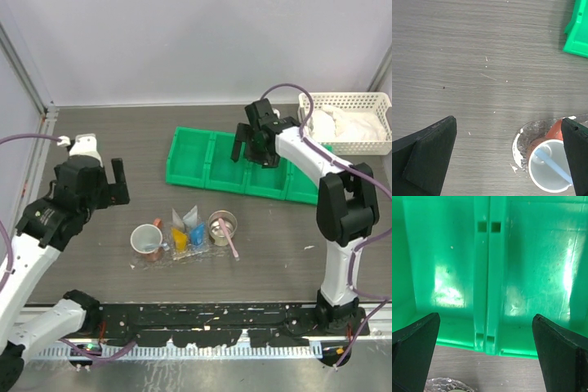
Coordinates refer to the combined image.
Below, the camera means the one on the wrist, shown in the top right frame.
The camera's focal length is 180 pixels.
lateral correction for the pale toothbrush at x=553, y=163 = Right
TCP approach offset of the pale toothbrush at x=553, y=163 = 0.03 metres
